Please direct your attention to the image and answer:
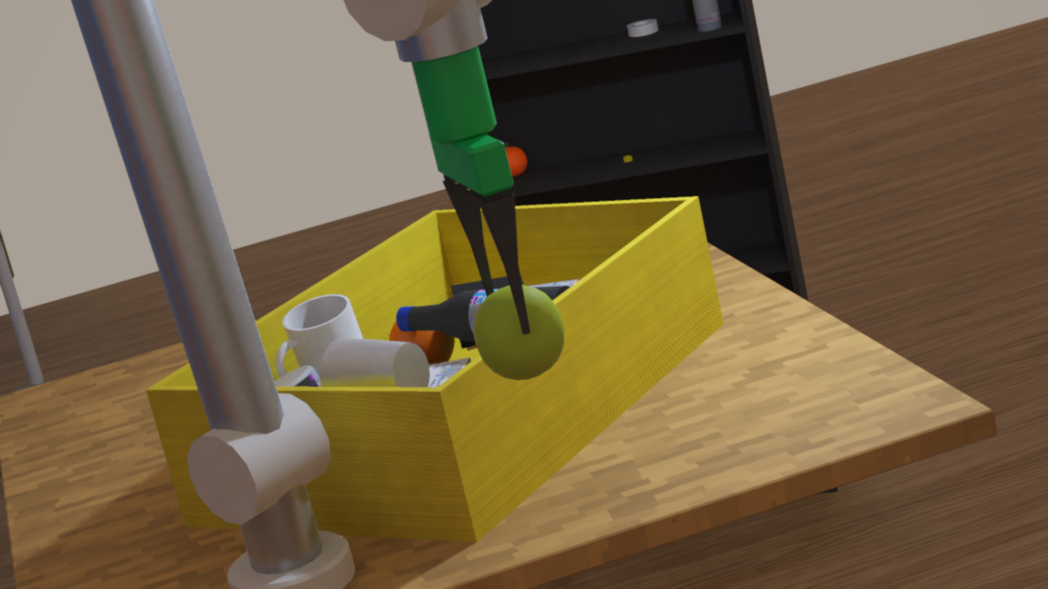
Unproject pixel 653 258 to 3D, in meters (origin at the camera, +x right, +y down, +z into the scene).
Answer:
(0.154, -0.043, 2.463)

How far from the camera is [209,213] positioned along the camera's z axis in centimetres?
199.9

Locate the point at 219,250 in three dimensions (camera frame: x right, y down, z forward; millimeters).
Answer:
(-295, -42, 2008)

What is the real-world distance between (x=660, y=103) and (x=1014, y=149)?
236.5 cm

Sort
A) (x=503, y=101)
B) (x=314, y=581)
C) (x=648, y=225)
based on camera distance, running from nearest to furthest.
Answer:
1. (x=314, y=581)
2. (x=648, y=225)
3. (x=503, y=101)

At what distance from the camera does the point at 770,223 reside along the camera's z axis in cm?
415.4

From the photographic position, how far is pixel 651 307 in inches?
96.68

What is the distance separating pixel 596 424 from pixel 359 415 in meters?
0.316

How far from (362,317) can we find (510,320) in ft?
2.905

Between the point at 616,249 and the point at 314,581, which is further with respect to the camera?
the point at 616,249

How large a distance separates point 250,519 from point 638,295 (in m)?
0.586

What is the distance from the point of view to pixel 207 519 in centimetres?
233.3

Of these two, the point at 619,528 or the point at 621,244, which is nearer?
the point at 619,528

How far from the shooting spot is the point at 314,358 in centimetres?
240.0

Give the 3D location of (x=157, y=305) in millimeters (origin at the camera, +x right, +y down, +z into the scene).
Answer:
(-1163, 35, 6581)

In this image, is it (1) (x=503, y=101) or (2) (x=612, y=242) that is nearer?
(2) (x=612, y=242)

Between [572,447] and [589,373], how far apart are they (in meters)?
0.089

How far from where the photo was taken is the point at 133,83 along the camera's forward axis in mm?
1949

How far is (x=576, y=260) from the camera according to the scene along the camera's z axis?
267.6 centimetres

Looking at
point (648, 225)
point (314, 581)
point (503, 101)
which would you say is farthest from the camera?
point (503, 101)

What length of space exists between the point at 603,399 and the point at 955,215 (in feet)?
11.501

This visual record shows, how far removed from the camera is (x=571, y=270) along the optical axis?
2687 mm

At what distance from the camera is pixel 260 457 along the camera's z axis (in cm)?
202.9
